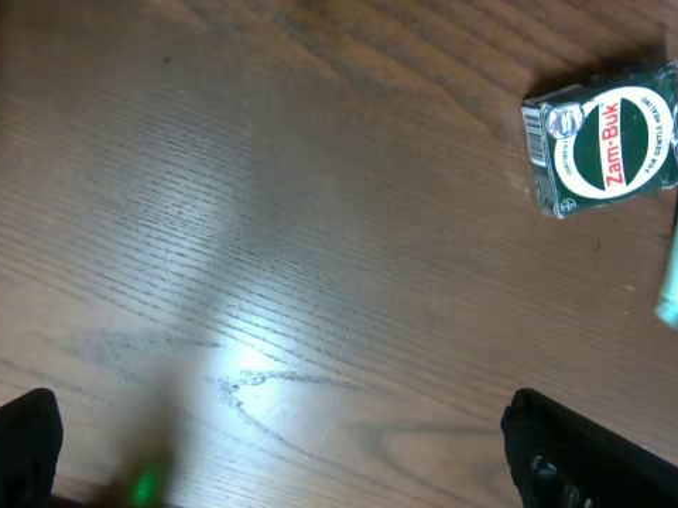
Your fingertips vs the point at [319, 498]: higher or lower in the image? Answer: The fingertips are higher in the image.
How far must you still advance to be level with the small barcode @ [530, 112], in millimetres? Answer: In the pointing direction, the distance still to close between the jaws and the small barcode @ [530, 112] is 173 mm.
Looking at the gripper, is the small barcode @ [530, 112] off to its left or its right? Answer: Aligning the TCP with the small barcode @ [530, 112] requires a shift to the right.
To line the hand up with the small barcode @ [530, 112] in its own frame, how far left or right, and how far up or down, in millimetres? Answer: The in-plane displacement from the gripper axis to the small barcode @ [530, 112] amounts to 131 mm to the right and 35 mm up.
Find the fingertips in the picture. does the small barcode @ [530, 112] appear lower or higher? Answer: In the picture, the small barcode @ [530, 112] appears higher than the fingertips.
